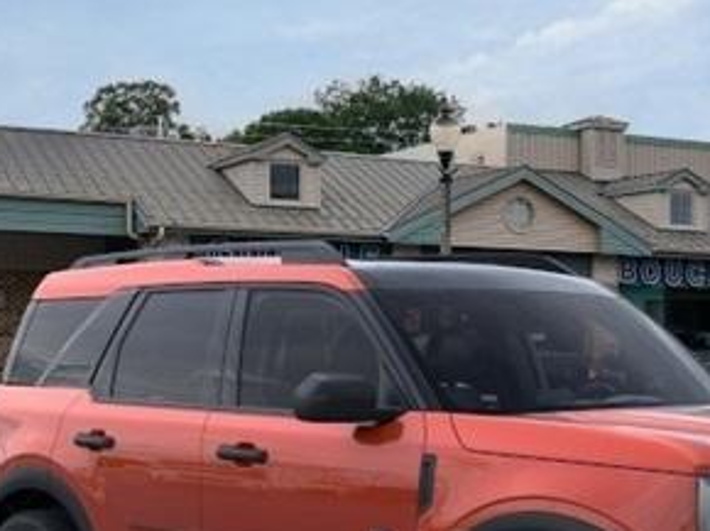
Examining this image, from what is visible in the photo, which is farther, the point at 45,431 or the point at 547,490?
the point at 45,431

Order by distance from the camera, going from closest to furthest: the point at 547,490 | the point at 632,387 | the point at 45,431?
the point at 547,490, the point at 632,387, the point at 45,431

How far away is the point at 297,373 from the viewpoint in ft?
17.7

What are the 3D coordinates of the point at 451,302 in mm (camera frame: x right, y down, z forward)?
(350, 133, 5349)

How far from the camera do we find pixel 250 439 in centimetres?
529

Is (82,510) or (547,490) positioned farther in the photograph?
(82,510)

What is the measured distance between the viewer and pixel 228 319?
5.74 m

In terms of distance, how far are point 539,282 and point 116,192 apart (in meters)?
26.0

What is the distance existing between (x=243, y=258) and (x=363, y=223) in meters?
26.4

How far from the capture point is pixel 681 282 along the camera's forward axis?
3591cm

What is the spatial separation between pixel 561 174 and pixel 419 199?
25.6 ft

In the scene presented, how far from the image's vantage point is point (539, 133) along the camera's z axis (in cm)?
4089

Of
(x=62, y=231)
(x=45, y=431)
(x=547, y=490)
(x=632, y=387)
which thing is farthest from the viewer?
(x=62, y=231)

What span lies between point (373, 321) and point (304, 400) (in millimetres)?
486

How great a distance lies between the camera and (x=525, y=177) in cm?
3386

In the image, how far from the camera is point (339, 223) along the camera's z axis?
32.1m

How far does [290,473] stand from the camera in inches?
201

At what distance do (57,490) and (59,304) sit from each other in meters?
1.00

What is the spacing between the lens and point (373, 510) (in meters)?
4.82

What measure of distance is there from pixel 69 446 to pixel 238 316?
99 centimetres

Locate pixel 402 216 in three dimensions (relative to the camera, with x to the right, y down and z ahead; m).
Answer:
(1.06, -1.07, 32.71)

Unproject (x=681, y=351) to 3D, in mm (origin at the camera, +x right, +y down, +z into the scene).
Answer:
(1306, 341, 5839)
